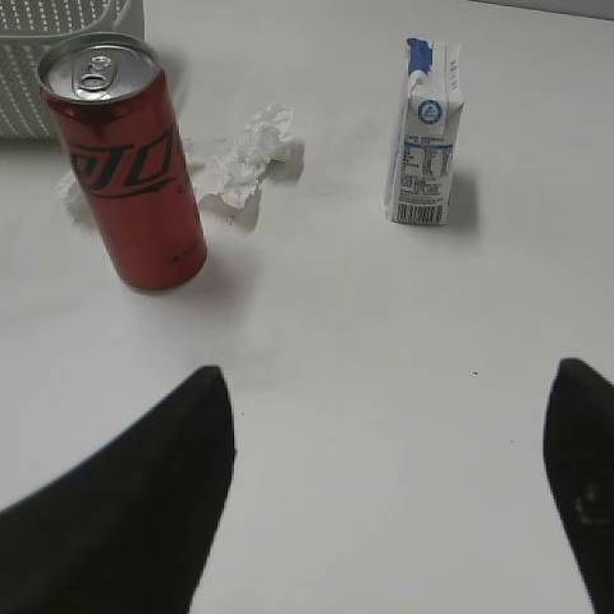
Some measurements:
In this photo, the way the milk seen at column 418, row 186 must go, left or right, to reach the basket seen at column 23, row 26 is left.
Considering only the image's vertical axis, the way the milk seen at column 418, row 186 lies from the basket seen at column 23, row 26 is down.
